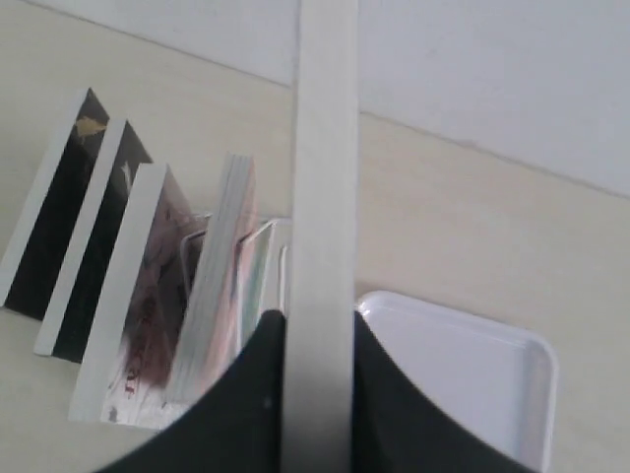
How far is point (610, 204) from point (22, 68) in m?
0.684

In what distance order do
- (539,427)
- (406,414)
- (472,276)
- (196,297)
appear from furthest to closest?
(472,276) > (539,427) > (196,297) > (406,414)

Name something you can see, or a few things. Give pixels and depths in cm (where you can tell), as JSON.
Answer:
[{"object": "blue book", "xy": [327, 149], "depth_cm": 9.1}, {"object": "rack wires", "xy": [266, 232]}, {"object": "tray", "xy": [532, 346], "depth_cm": 44.7}]

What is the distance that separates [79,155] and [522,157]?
17.04 inches

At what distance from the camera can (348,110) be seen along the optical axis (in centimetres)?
9.2

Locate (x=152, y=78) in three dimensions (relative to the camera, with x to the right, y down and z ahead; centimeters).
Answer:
(-19.2, -16.4, 58.1)

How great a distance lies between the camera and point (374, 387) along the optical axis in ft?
0.268

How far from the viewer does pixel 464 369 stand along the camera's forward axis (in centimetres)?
44.1

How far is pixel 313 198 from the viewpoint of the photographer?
8.8 centimetres

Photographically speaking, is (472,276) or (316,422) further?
(472,276)

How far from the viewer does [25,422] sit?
0.434 meters

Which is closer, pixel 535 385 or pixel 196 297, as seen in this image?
pixel 196 297

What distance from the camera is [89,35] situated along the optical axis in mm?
610

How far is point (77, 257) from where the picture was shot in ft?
0.885

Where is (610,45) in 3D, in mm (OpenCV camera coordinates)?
(226, -130, 373)

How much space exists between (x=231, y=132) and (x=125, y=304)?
0.322 meters

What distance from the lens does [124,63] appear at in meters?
0.591

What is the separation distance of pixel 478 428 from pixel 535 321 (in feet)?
0.367
